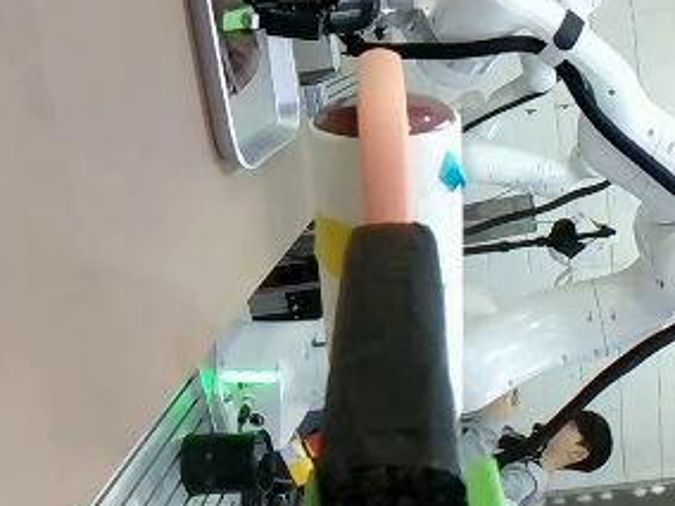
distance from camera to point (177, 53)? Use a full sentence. The estimated depth of point (177, 53) from the camera is 0.806 m.
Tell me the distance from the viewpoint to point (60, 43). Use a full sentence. The depth of point (60, 43) is 0.579 m.
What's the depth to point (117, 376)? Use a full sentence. The depth at point (117, 376) is 0.616 m.
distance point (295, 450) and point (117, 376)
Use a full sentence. The vector from point (295, 450) to point (117, 376) has a length of 0.681 m.
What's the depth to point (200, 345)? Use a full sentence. The camera sees point (200, 345) at a depth of 0.788 m.
